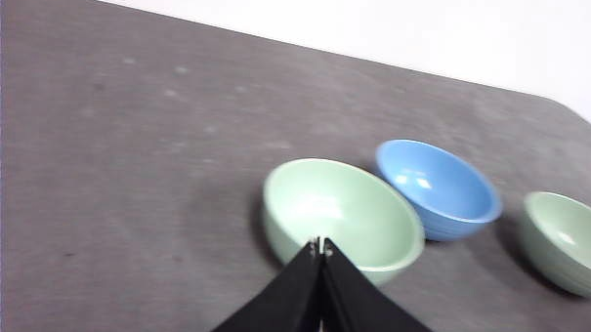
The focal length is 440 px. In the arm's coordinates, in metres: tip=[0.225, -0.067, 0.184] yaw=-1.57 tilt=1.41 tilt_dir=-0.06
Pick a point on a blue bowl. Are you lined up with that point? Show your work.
Blue bowl: pixel (440, 188)
Where the gripper would land, going straight down: below the picture
Offset right in the picture ~ 0.201 m
Offset up in the picture ~ 0.341 m
Picture right, in the arm's axes = (cos(yaw), sin(yaw)) = (cos(-1.57), sin(-1.57)) = (0.001, -1.000)
Picture up, in the arm's axes = (-sin(yaw), cos(yaw)) = (1.000, 0.001)
Move = offset right * picture right + offset up * picture up = 0.201 * (0.001, -1.000) + 0.341 * (1.000, 0.001) = (0.341, -0.201) m
New position = tip + move = (0.225, -0.067) + (0.341, -0.201) = (0.566, -0.268) m
Length of the move = sqrt(0.341**2 + (-0.201)**2) = 0.396 m
Lined up (within 0.02 m)? 0.396 >= 0.02, so no
